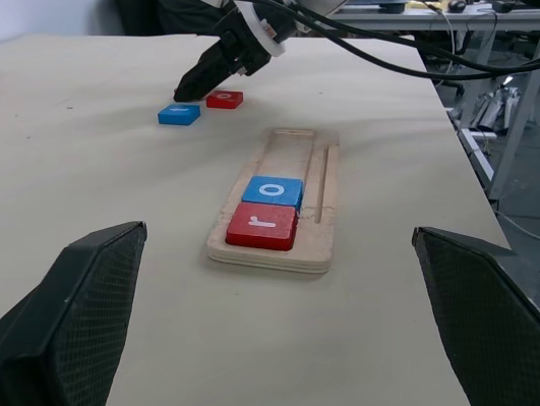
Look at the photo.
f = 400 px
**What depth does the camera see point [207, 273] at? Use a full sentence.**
The z-distance from the camera to point [207, 273] is 18.8 centimeters.

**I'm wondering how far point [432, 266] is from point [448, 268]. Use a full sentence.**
The distance separating point [448, 268] and point [432, 266] is roughly 0.8 centimeters.

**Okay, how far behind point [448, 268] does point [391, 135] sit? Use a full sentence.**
With point [448, 268] set to zero depth, point [391, 135] sits at 23.7 centimeters.

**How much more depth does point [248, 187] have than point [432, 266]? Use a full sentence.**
Behind point [432, 266], at a greater camera distance, sits point [248, 187], by 13.4 centimeters.

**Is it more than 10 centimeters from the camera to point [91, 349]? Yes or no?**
No

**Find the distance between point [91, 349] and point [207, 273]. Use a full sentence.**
The distance from point [91, 349] to point [207, 273] is 12.2 centimeters.

